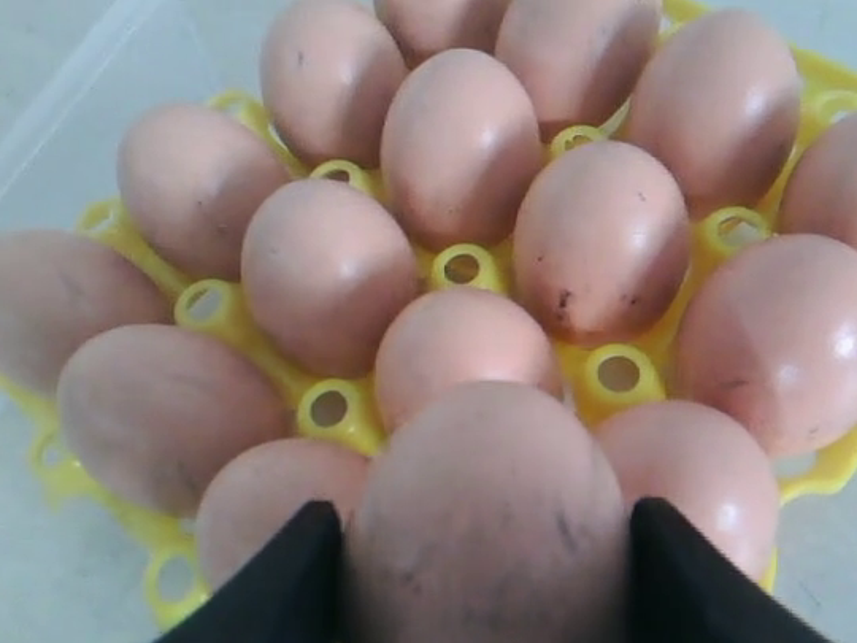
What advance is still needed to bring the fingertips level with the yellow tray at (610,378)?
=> That'd be 0.068 m.
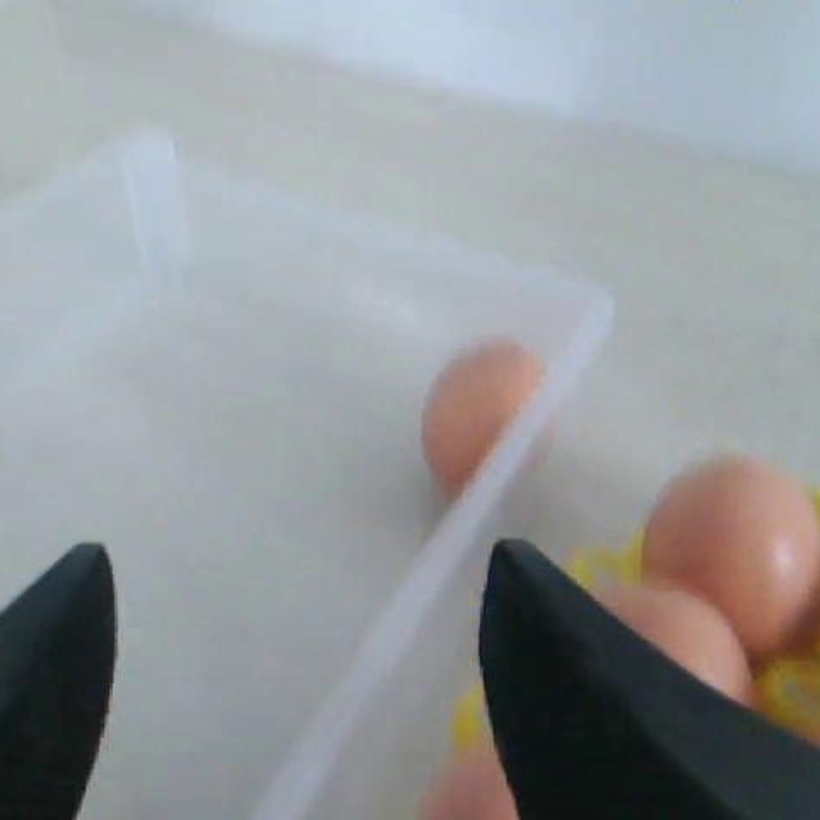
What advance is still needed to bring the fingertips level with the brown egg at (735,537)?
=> That'd be 0.074 m.
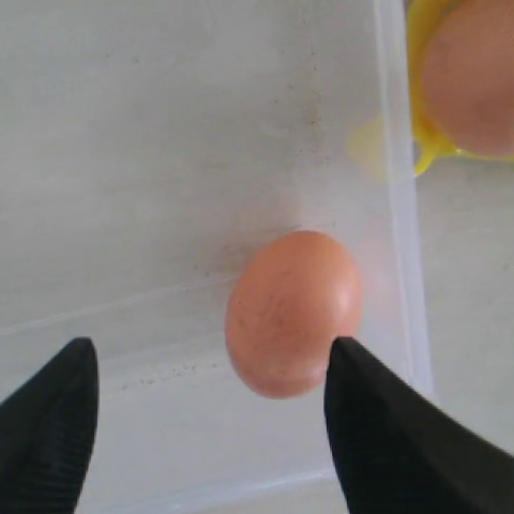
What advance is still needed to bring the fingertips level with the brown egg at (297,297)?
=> That'd be 0.041 m.
